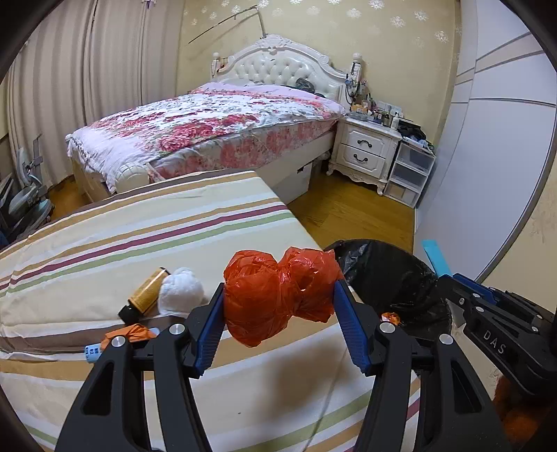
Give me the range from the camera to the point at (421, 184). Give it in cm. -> 149.2 cm.
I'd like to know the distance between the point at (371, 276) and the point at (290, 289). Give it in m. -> 0.338 m.
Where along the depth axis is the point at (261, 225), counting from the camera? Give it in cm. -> 28.3 cm.
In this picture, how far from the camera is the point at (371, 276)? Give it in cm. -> 38.6 cm.
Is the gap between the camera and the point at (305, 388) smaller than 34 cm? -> Yes.
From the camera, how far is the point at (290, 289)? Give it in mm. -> 101 mm.
